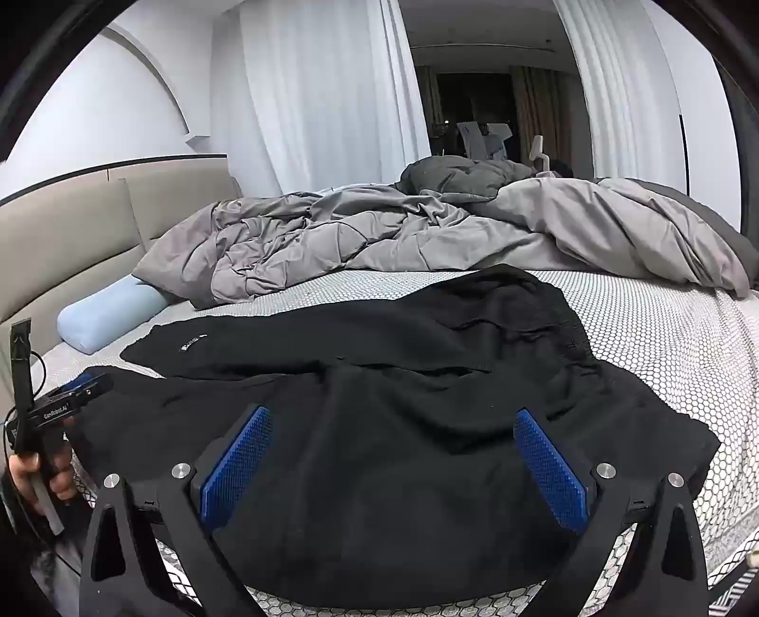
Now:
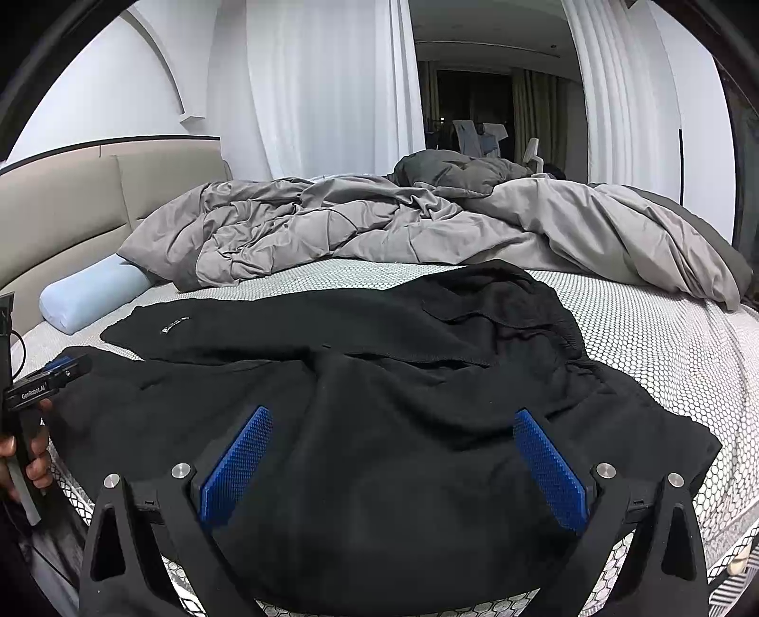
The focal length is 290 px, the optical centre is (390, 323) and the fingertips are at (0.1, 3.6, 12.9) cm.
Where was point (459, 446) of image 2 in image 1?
[460, 449]
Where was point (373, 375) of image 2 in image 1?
[378, 384]
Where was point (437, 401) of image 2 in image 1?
[439, 408]
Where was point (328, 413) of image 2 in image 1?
[334, 423]
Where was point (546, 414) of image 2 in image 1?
[548, 415]
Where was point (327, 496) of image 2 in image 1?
[330, 501]
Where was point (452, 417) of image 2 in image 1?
[454, 423]
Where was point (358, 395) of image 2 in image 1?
[364, 404]
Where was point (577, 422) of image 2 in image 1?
[578, 422]
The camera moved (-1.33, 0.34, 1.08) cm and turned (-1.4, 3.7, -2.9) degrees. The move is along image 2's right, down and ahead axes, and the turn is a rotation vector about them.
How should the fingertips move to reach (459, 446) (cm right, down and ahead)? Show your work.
In image 1: (460, 449)
Lens distortion: small
With the camera's turn undone = (460, 449) rotated by (1.4, -3.7, 2.9) degrees = (434, 442)
Disparity in x = 434 - 459 = -25 px
Pixels from centre = 434 - 390 = 44 px
Depth = (focal length · move right - pixels from centre · move ahead) / disparity = (290 · (-1.33) - 44 · 1.08) / (-25) = (-385.7 - 47.52) / (-25) = -433.22 / (-25) = 17.3 cm
Right of the camera ≈ 4.5 cm
Down from the camera ≈ 8.1 cm
Offset = (right, down, depth) - fingertips = (4.5, 8.1, 17.3) - (0.1, 3.6, 12.9) = (4.4, 4.5, 4.4) cm
If I closed now, would that point be between the fingertips? no
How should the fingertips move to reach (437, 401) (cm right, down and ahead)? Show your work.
In image 1: (439, 408)
Lens distortion: small
With the camera's turn undone = (439, 408) rotated by (1.4, -3.7, 2.9) degrees = (416, 402)
Disparity in x = 416 - 437 = -21 px
Pixels from centre = 416 - 390 = 26 px
Depth = (focal length · move right - pixels from centre · move ahead) / disparity = (290 · (-1.33) - 26 · 1.08) / (-21) = (-385.7 - 28.08) / (-21) = -413.78 / (-21) = 19.7 cm
Right of the camera ≈ 3.3 cm
Down from the camera ≈ 5.5 cm
Offset = (right, down, depth) - fingertips = (3.3, 5.5, 19.7) - (0.1, 3.6, 12.9) = (3.2, 1.9, 6.8) cm
If I closed now, would that point be between the fingertips? no
